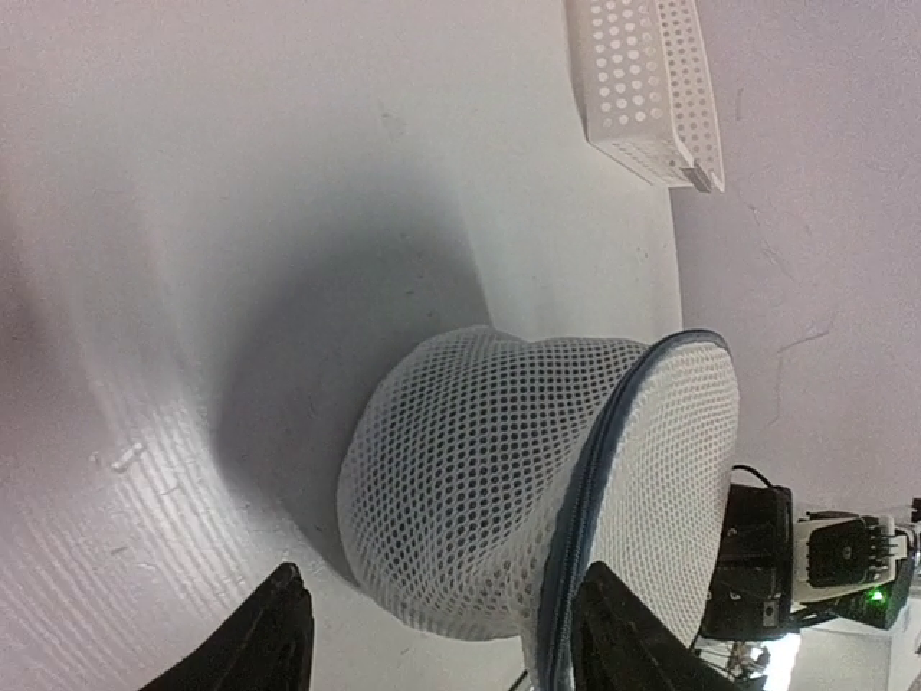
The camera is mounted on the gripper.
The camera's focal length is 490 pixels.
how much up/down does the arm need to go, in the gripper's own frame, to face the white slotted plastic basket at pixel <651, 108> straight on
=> up 10.7cm
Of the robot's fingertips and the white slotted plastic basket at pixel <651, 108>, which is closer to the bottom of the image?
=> the robot's fingertips
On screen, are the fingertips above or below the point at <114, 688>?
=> above
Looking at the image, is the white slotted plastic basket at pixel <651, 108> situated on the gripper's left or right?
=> right
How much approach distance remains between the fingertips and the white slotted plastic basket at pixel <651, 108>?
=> around 33.1cm
